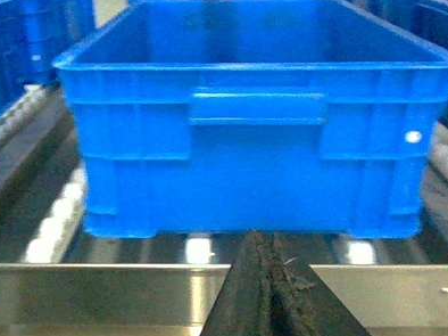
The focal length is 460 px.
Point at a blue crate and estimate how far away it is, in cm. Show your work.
Pixel: (265, 113)
Endpoints: (75, 116), (437, 116)
Apparent span = 437 - 75 = 362 px
Physical span: about 29.6 cm
Distance from the camera = focal length * physical span / apparent span = 460 * 29.6 / 362 = 37.6 cm
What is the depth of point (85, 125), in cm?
37.7
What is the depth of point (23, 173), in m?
0.567
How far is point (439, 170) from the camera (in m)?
0.582
